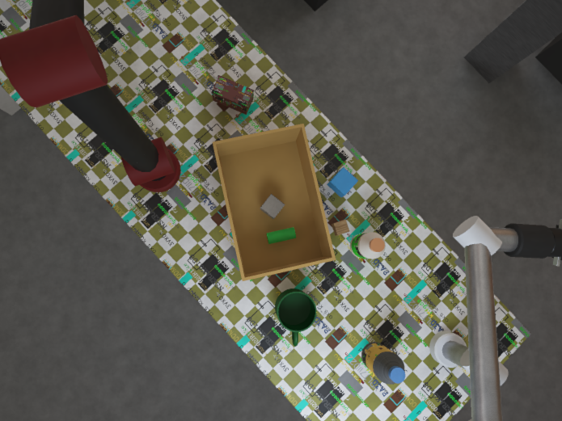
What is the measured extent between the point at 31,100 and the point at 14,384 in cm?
179.8

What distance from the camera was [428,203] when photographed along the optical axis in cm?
201.6

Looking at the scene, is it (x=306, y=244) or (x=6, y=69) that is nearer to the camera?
(x=6, y=69)

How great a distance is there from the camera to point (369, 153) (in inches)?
79.47

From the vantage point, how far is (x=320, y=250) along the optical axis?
1.013 metres

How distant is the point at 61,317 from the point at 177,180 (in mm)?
1235

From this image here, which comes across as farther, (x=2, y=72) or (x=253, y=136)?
(x=2, y=72)

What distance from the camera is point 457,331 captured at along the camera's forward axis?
40.19 inches

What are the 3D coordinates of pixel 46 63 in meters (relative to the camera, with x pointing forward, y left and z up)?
(0.462, 0.256, 0.161)

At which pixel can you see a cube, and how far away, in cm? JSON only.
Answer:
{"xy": [342, 182], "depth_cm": 98.8}

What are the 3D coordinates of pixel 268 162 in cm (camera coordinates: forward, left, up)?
(102.5, 2.9, 11.5)

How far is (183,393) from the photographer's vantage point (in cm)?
185.5

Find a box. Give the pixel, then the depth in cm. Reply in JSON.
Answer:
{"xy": [232, 94], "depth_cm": 97.8}

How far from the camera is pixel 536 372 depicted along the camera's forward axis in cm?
197.5

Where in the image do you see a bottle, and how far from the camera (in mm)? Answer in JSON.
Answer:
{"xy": [383, 363], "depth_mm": 877}

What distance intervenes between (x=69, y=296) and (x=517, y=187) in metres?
2.123

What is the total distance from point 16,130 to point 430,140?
6.287ft

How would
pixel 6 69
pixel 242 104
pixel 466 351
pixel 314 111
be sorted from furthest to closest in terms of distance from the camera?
pixel 314 111, pixel 242 104, pixel 466 351, pixel 6 69

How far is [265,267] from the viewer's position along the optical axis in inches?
39.37

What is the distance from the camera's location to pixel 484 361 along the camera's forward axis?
0.710m
